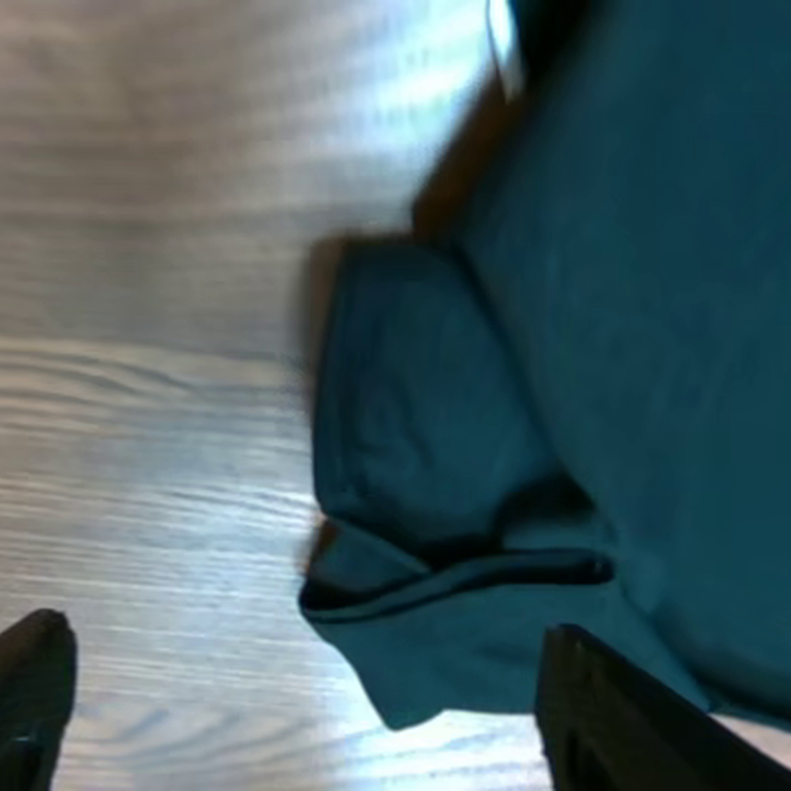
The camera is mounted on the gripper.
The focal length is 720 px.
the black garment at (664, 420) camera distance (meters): 0.240
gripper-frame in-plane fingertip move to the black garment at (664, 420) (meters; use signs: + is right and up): [+0.119, -0.041]
